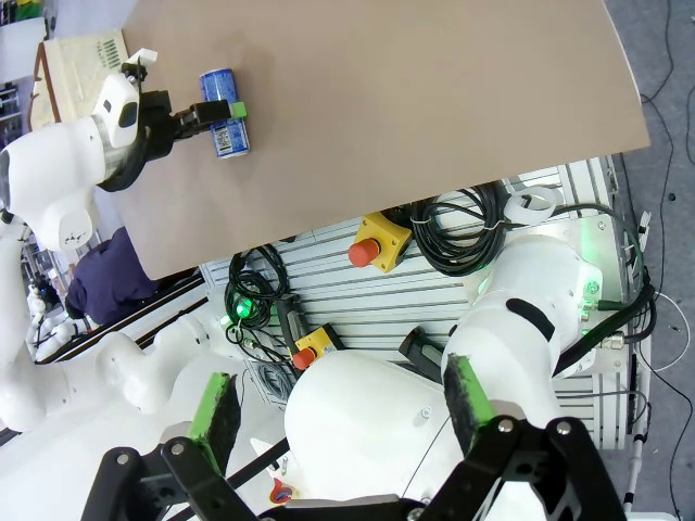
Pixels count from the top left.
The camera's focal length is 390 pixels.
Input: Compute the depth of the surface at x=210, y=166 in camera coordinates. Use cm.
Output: roughly 66.7 centimetres
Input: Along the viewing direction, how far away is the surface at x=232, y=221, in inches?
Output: roughly 27.1 inches
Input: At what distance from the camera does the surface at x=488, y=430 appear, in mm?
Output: roughly 98 millimetres
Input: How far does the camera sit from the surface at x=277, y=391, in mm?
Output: roughly 1089 millimetres
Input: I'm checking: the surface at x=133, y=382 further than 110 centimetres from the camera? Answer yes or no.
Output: no
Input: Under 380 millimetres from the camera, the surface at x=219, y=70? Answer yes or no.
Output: no
